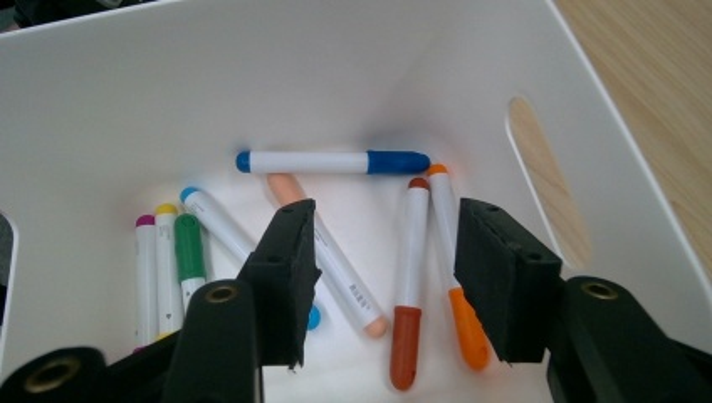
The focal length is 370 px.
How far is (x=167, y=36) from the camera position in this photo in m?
0.160

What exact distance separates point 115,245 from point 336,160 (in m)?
0.158

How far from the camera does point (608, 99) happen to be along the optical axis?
121 millimetres

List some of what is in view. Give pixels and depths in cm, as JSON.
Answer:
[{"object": "red marker", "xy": [408, 277], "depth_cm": 23.8}, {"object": "orange marker", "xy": [467, 331], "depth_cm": 22.1}, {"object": "dark blue marker", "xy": [331, 160], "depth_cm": 26.0}]

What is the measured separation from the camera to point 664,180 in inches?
10.51

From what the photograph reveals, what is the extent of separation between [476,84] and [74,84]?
0.198 meters

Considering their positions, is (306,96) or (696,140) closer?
(306,96)

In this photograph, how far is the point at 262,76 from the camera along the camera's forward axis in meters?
0.194

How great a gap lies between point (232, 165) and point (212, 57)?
0.304ft

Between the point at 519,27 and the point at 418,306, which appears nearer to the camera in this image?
the point at 519,27

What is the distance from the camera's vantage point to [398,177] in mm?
267

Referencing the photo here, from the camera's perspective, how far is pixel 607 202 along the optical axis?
0.128m

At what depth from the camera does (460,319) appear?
0.226 meters

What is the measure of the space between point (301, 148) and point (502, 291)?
8.00 inches

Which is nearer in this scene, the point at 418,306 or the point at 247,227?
the point at 418,306

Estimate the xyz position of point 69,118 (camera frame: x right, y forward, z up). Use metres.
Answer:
(-0.143, 0.181, 0.042)

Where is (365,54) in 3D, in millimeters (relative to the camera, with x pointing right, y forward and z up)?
(5, 198, 80)

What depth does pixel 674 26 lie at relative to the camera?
0.317 m
